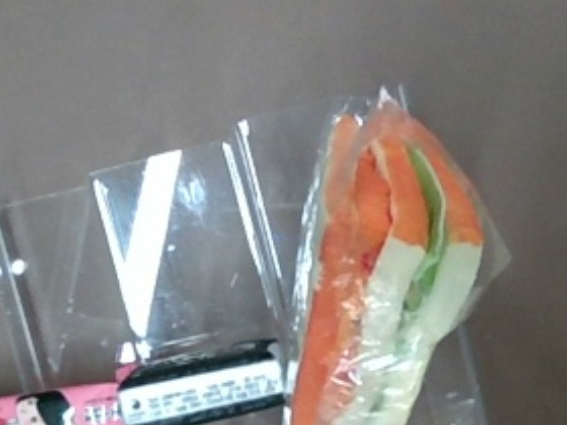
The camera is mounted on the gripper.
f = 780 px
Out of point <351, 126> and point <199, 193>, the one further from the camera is point <199, 193>.
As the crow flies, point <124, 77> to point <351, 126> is 223 millimetres.
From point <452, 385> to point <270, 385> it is 183 millimetres.
